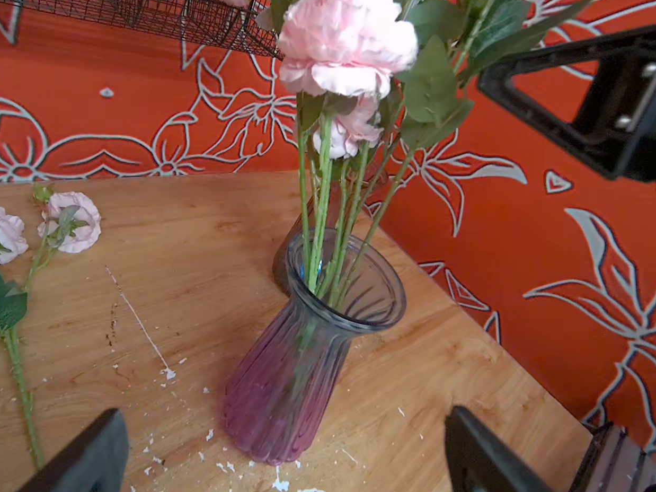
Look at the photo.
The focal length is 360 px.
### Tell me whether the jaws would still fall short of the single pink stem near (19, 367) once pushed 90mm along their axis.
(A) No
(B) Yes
(B) Yes

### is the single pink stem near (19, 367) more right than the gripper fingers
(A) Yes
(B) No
(B) No

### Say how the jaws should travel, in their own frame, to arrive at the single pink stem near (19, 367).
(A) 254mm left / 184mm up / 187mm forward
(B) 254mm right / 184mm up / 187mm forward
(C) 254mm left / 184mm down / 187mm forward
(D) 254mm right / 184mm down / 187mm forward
(C) 254mm left / 184mm down / 187mm forward

